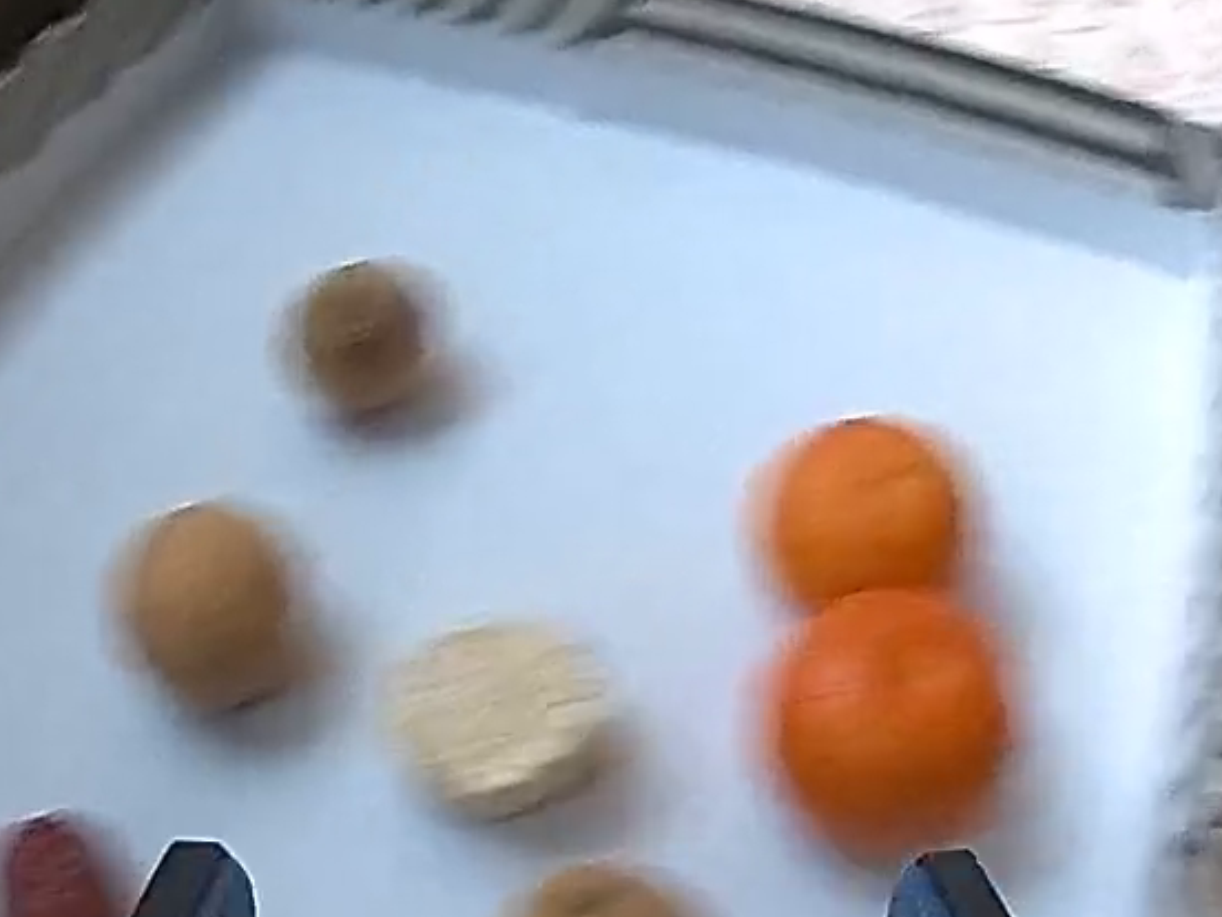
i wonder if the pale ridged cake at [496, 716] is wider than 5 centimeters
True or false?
False.
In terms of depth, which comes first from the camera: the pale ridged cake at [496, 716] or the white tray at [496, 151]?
The pale ridged cake.
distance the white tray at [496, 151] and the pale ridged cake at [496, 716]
14.1 centimeters.
